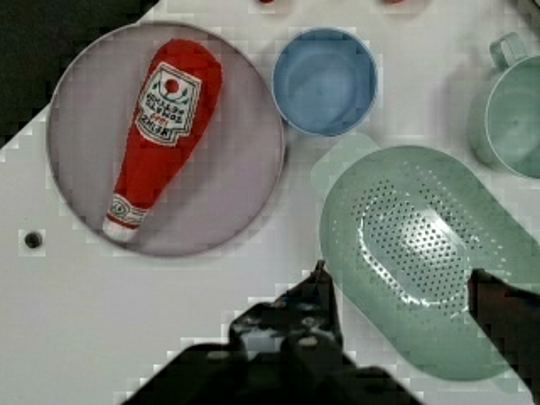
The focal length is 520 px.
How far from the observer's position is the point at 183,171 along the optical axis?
0.581m

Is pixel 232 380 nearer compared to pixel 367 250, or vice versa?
pixel 232 380

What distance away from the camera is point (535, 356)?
0.442 ft

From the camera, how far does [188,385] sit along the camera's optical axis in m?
0.096

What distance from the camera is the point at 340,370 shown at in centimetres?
9.4

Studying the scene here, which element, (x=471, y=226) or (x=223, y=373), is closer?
(x=223, y=373)

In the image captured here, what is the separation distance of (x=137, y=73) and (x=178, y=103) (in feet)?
0.300

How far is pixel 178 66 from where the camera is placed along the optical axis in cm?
50.9

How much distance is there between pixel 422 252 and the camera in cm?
53.7

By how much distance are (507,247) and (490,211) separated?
3.9cm

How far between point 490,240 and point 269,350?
460 mm

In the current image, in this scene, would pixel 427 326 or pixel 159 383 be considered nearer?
pixel 159 383

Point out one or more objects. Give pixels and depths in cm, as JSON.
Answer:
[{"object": "strainer", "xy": [434, 253], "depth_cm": 53.5}]

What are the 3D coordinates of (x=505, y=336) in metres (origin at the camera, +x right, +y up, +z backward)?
(0.070, -0.040, -0.152)

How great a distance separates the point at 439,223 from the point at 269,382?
0.461 meters

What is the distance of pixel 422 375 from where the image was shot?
582 millimetres

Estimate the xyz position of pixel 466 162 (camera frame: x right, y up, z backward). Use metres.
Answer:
(0.222, 0.045, -0.577)

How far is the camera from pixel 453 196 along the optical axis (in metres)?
0.518
